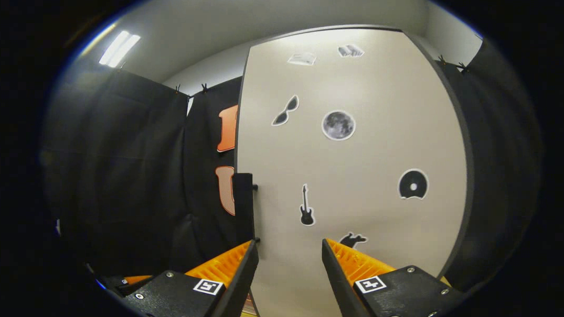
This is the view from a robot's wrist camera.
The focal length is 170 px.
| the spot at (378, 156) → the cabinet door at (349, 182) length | 1.7 inches |
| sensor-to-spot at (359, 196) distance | 6.0 inches |
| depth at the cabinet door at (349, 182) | 6.3 inches |
